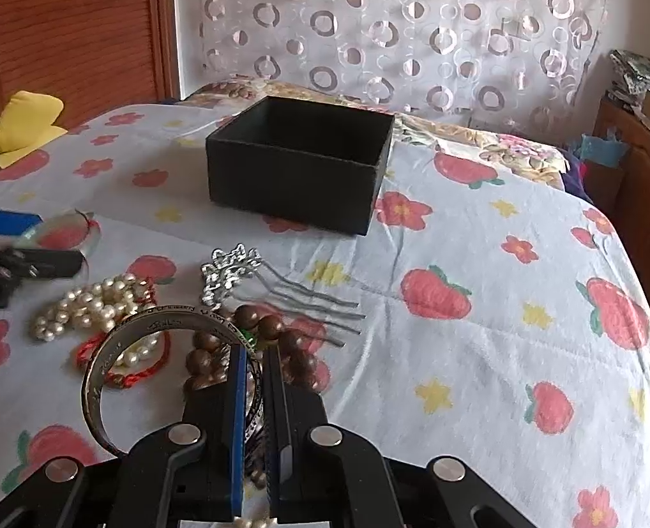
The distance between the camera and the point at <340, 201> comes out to 0.272 meters.
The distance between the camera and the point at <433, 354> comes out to 0.211 meters.
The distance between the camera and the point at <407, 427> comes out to 0.175 meters.
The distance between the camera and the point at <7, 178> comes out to 0.321 meters.
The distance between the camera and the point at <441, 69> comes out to 1.844 meters.
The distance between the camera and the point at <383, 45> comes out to 1.837 meters.
